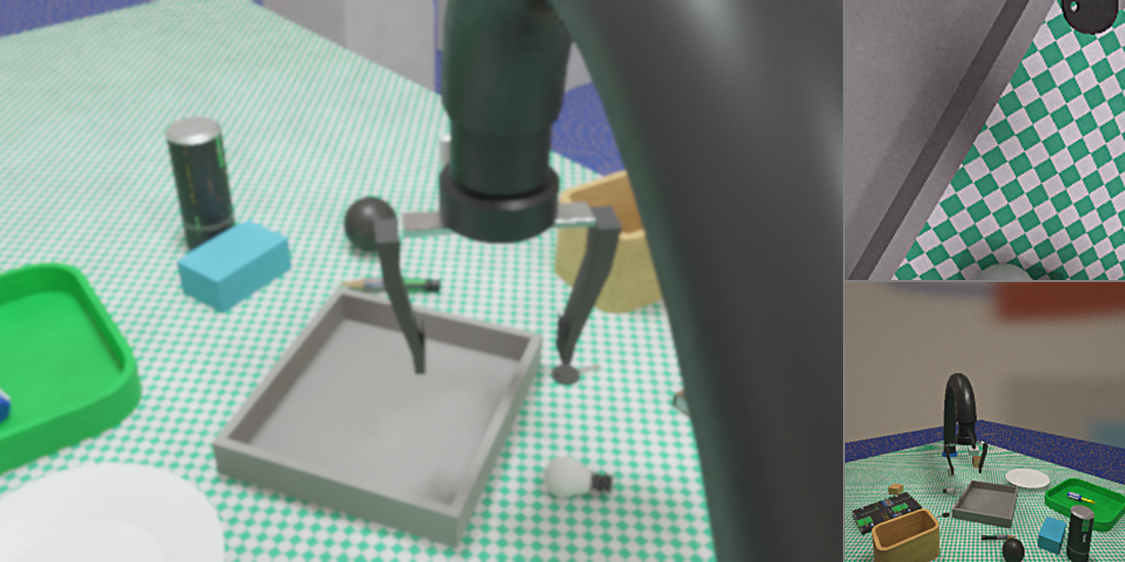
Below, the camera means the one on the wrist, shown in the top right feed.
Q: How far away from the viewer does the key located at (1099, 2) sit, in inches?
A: roughly 8.2 in
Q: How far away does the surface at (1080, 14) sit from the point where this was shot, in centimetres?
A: roughly 20.9 cm
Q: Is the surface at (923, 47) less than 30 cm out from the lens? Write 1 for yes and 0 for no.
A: 1
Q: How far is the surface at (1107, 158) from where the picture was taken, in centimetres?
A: roughly 23.1 cm
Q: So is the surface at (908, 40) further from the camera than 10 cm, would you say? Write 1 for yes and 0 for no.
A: 1
